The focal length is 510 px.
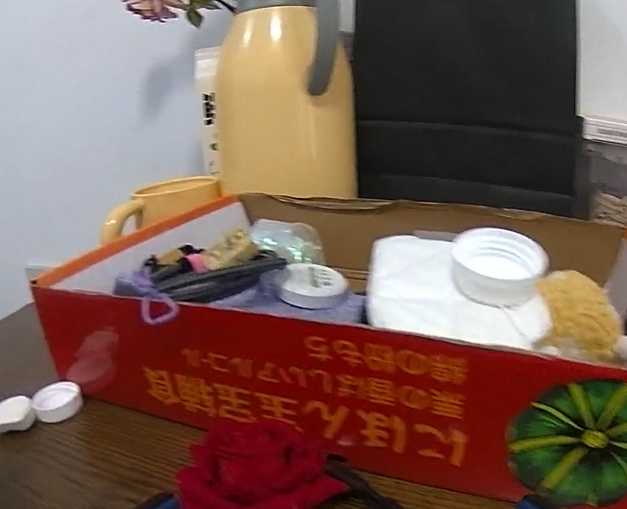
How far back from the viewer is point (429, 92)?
1.767 ft

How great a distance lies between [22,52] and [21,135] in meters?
0.207

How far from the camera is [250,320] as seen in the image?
7.61 inches

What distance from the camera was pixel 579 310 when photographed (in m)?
0.232

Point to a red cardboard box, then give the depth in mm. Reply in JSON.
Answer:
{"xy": [349, 378], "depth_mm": 184}

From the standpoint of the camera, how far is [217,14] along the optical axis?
0.758m

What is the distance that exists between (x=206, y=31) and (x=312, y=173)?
45.7cm

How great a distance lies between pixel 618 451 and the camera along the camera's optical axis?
0.473 ft

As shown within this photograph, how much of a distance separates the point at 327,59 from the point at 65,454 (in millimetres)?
365

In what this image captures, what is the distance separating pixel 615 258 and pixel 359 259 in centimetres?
20.5

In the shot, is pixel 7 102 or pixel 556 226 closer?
pixel 556 226

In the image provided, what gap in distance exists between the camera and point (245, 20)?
0.465 metres

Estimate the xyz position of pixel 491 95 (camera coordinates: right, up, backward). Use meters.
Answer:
(0.181, 0.177, -0.502)

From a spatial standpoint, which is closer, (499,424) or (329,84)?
(499,424)

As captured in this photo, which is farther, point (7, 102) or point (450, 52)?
point (7, 102)

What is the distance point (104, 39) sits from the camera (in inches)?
34.67

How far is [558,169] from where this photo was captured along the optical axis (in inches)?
18.97

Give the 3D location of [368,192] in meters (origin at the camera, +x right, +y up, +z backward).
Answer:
(0.064, 0.074, -0.597)
